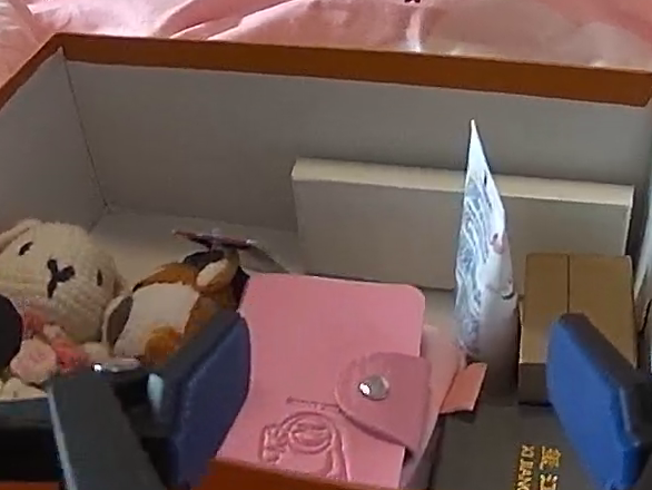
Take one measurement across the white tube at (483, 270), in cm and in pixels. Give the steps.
True size ≈ 9.2 cm
Edge pixels: (479, 135), (487, 364)
Size in the image = sqrt((487 - 479)^2 + (364 - 135)^2) = 229 px
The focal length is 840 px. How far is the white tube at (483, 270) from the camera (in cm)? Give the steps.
Distance from the camera = focal length * true size / size in the image = 840 * 9.2 / 229 = 33.7 cm
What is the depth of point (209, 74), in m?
0.390
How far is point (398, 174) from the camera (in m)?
0.387
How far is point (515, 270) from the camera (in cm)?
38.2
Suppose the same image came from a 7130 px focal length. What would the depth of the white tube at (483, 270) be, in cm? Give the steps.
Distance from the camera = focal length * true size / size in the image = 7130 * 9.2 / 229 = 286.4 cm
